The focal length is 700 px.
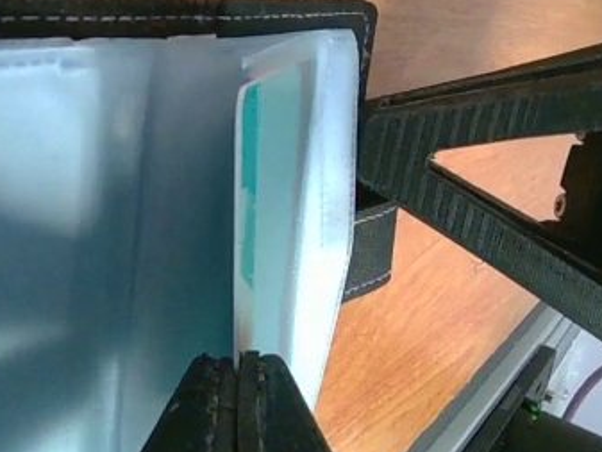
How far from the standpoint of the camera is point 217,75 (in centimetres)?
10.7

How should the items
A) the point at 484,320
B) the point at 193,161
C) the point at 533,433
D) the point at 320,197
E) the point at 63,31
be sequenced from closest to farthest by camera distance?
the point at 63,31 < the point at 193,161 < the point at 320,197 < the point at 484,320 < the point at 533,433

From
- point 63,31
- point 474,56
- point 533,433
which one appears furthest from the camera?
point 533,433

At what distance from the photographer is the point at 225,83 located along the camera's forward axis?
0.357 feet

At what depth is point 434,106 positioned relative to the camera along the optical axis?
144mm

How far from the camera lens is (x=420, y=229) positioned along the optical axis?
0.752 ft

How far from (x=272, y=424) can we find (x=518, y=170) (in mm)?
268

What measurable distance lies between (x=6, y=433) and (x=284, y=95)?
0.217ft

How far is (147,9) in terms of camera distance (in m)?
0.094

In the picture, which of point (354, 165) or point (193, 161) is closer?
point (193, 161)

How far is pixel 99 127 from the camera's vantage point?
8.9 centimetres

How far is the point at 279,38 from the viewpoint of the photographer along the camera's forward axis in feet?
0.391

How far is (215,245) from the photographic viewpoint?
118mm

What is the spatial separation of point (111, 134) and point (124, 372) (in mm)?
39

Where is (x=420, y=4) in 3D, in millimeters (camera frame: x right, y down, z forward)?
(30, -56, 176)

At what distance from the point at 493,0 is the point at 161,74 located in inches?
6.23

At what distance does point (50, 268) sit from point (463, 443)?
330mm

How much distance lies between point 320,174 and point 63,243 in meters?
0.052

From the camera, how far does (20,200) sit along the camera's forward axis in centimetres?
8.2

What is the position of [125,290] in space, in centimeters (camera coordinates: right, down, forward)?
(-2.6, 1.0, 10.4)

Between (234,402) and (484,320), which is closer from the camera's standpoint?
(234,402)

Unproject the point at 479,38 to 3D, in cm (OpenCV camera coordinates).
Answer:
(5.6, -5.9, 22.2)

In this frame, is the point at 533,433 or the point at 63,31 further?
the point at 533,433
